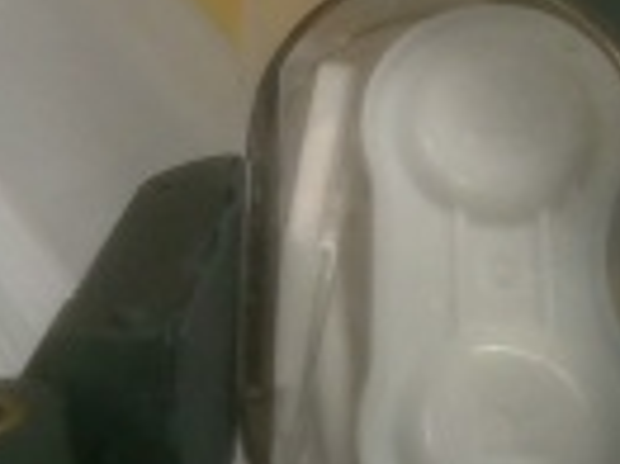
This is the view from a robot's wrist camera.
Is the distance from the camera to the surface at (x=92, y=78) smaller than the distance from the camera to the surface at (x=366, y=385)? Reply YES or NO.
NO
What distance is the surface at (x=328, y=168) from the camera at (mm)? Number only.
83
Is the surface at (x=210, y=116) set back farther from the camera than the surface at (x=314, y=125)? Reply YES or NO.
YES
Give me the range from the camera to the surface at (x=125, y=92). I need it in mm. Number only.
249
is the surface at (x=324, y=106) further away than 50mm from cam
Reply YES or NO.
YES
Give me the direct distance from the surface at (x=210, y=116) to the surface at (x=125, y=92). I need it in mm. Number only.
21
Please estimate how far the surface at (x=366, y=385) lies from the surface at (x=92, y=78). I need it in mm. Number only.
189
dist the surface at (x=324, y=106) to the surface at (x=314, y=125) (mm)? Number only.
2
